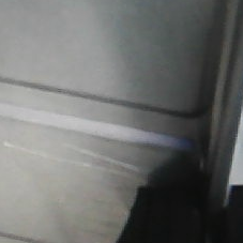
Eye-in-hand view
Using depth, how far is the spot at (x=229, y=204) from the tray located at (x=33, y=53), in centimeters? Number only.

5.2

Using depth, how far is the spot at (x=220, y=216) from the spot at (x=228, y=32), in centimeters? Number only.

3.5

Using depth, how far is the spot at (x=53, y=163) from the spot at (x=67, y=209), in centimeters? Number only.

1.3

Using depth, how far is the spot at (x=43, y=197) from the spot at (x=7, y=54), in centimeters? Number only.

3.2

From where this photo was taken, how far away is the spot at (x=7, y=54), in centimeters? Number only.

12.0

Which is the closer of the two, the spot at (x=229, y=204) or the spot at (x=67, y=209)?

spot at (x=229, y=204)

